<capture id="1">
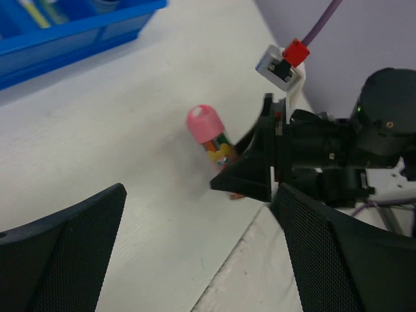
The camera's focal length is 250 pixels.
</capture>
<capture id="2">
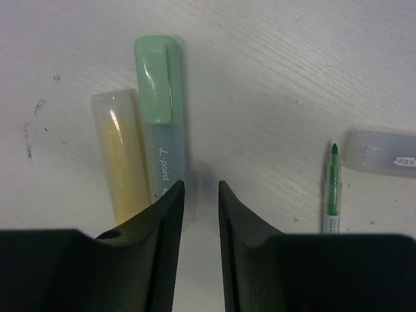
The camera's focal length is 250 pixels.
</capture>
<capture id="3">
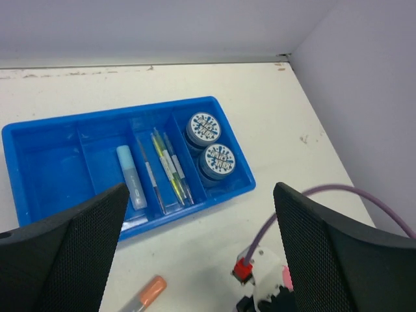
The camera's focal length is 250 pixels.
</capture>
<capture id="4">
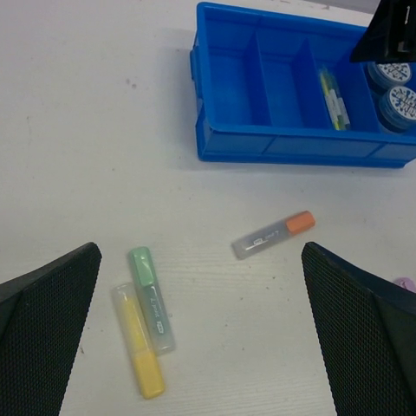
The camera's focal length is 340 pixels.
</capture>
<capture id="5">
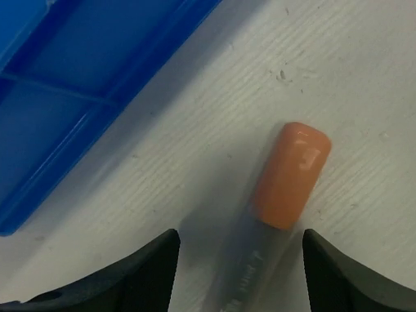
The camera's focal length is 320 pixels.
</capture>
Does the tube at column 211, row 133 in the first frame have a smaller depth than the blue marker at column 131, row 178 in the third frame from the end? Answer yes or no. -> yes
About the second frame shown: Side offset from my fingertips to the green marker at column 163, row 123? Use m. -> left 0.019 m
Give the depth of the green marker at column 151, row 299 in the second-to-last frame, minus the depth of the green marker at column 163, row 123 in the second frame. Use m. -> 0.228 m
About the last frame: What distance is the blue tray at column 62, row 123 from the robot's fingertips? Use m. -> 0.087 m
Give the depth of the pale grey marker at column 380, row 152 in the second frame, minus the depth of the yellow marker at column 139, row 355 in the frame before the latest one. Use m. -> -0.203 m
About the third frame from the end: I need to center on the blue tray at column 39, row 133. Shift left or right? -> left
